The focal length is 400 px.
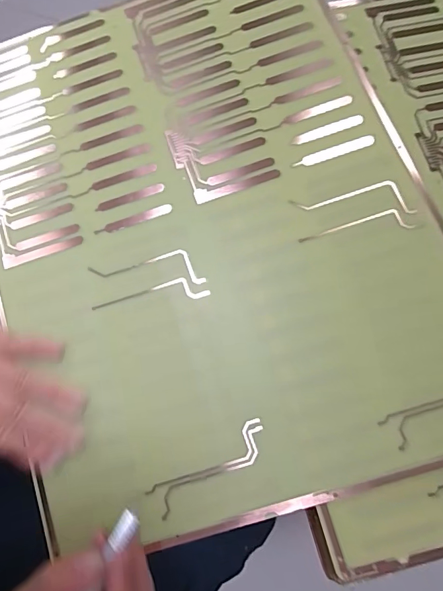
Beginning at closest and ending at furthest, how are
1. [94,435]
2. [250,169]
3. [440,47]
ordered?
1. [94,435]
2. [250,169]
3. [440,47]

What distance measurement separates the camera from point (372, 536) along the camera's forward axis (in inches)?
10.74

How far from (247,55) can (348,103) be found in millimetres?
91

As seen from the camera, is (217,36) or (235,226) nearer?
(235,226)

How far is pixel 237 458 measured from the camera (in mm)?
268

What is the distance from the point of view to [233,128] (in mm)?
335

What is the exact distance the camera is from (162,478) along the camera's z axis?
260mm

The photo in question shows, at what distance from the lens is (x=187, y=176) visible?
12.63 inches

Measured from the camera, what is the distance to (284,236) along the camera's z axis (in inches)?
12.35

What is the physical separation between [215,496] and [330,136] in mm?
279

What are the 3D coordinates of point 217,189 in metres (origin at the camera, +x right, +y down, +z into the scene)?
(-0.008, -0.081, 0.321)

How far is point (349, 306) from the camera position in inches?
11.94

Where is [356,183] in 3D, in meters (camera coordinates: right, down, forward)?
(0.092, -0.081, 0.330)

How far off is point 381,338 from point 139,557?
20.8cm

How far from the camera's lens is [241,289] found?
29.9 centimetres

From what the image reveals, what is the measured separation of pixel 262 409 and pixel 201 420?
4.1 cm

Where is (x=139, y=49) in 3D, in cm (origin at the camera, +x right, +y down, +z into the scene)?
(-7.5, -21.1, 34.6)

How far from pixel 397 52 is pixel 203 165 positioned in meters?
0.21

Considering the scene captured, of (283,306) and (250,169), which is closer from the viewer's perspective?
(283,306)

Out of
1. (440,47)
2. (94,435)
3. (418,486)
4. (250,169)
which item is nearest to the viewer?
(94,435)

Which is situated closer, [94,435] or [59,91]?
[94,435]

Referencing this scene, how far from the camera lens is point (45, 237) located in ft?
0.97

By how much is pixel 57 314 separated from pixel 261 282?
5.99 inches
